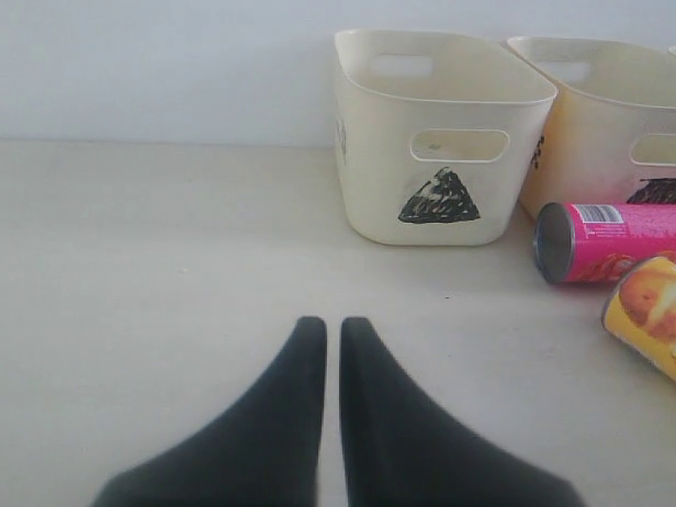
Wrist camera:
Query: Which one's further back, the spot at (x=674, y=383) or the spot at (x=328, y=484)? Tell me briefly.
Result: Looks like the spot at (x=674, y=383).
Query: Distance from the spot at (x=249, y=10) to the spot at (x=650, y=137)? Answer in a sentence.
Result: The distance is about 41.7 cm.
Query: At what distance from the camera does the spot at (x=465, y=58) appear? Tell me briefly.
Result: Depth: 60.1 cm.
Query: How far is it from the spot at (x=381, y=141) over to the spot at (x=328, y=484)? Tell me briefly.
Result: Somewhere around 25.7 cm.
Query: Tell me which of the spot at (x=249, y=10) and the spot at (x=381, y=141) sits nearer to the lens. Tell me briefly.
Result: The spot at (x=381, y=141), I think.
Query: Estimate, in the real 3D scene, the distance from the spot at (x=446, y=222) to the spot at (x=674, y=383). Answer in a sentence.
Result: My estimate is 20.7 cm.
